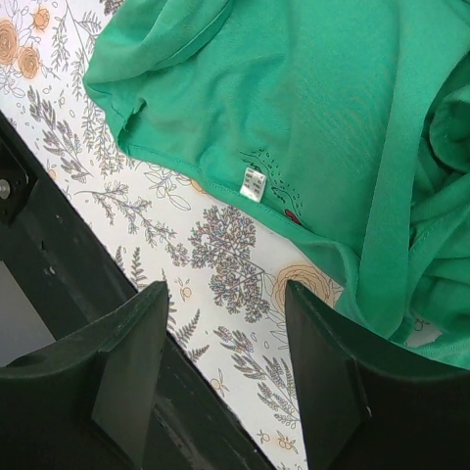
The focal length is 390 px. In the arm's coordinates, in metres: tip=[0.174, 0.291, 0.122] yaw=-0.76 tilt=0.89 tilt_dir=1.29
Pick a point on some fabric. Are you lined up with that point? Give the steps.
Fabric: at (387, 117)
Going straight down, the gripper lands at: (302, 257)
Gap right in the picture ≈ 0.050 m
Gap up in the picture ≈ 0.068 m
Picture right, in the arm's axes = (cos(yaw), sin(yaw)) = (cos(-0.76), sin(-0.76)) = (0.725, -0.689)
Picture up, in the arm's axes = (-sin(yaw), cos(yaw)) = (0.689, 0.725)
Move = gap right × picture right + gap up × picture up = 0.050 × (0.725, -0.689) + 0.068 × (0.689, 0.725) = (0.083, 0.015) m
New position = tip + move = (0.174, 0.291) + (0.083, 0.015) = (0.257, 0.306) m
Distance to move = √(0.083² + 0.015²) = 0.084 m
Lined up (within 0.02 m)? 0.084 ≥ 0.02, so no
